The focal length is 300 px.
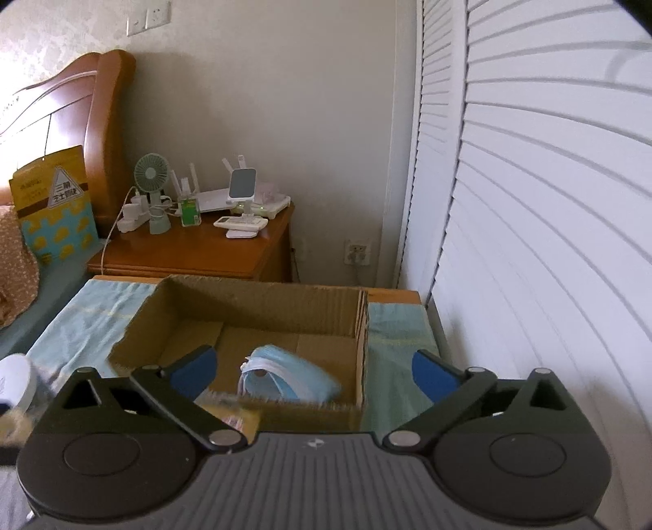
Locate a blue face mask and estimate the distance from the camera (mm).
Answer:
[285,377], 247 mm

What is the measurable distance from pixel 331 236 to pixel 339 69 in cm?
52.5

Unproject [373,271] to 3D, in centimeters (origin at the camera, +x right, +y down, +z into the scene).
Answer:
(19.9, -2.9, 102.9)

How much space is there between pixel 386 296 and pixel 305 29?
2.484 feet

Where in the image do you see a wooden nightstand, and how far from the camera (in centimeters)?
[196,253], 64.0 centimeters

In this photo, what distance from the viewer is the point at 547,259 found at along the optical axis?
0.523 feet

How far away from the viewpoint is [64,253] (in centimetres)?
66.4

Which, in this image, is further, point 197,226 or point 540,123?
point 197,226

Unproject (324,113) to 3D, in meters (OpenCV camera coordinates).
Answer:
(0.025, -0.466, 0.764)

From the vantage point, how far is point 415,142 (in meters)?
0.71

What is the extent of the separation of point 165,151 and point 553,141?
1.02m

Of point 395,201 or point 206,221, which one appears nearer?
point 206,221

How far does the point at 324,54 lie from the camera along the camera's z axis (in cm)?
66.7

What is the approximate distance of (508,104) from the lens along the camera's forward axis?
0.19 meters

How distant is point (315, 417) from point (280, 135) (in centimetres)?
80.2

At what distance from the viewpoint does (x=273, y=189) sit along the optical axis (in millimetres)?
845

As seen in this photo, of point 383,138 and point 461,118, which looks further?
point 383,138

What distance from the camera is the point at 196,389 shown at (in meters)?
0.10

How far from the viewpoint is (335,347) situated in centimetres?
32.2
